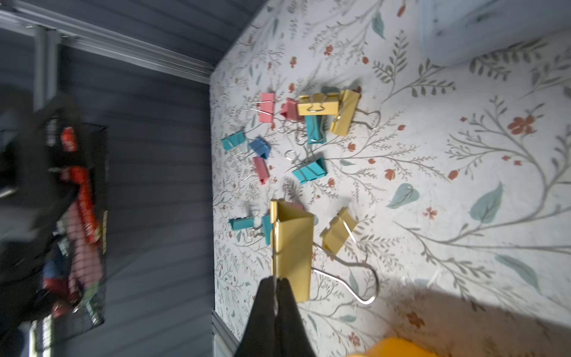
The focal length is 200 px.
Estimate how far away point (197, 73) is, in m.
0.648
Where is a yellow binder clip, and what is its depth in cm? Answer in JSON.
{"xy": [349, 97], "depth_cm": 24.2}
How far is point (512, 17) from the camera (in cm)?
13.1
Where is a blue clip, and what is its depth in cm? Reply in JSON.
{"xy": [312, 171], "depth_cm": 29.3}
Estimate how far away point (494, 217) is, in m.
0.158
